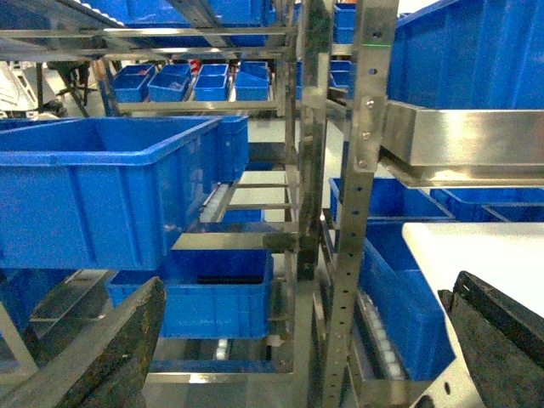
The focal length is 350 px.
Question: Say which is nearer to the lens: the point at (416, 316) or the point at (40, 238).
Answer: point at (40, 238)

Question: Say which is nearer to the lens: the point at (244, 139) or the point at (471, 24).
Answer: point at (471, 24)

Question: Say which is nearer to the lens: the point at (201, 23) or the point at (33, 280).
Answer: point at (201, 23)

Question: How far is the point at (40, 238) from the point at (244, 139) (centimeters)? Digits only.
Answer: 71.5

